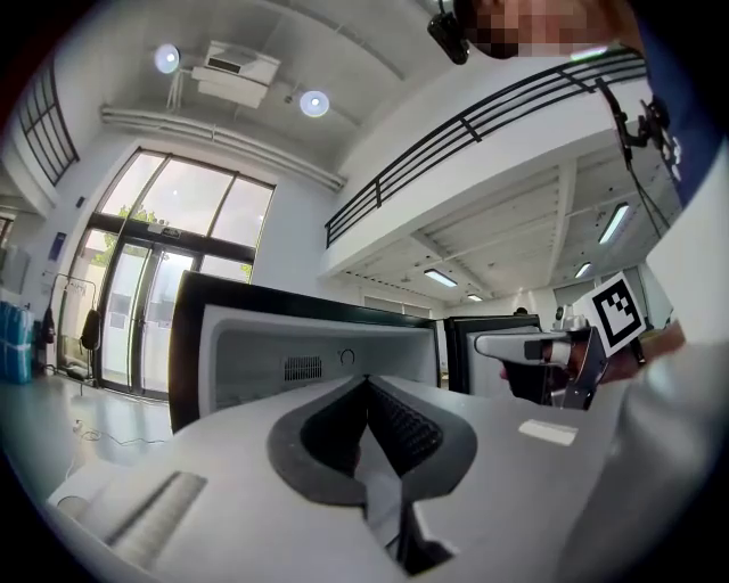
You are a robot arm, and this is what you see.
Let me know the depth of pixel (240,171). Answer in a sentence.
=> It's roughly 2.80 m from the lens.
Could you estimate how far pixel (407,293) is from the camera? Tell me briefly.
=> Roughly 4.83 m from the viewpoint.
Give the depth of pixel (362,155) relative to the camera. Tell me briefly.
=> 3.18 m.
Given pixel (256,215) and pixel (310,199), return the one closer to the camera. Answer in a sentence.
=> Pixel (256,215) is closer to the camera.
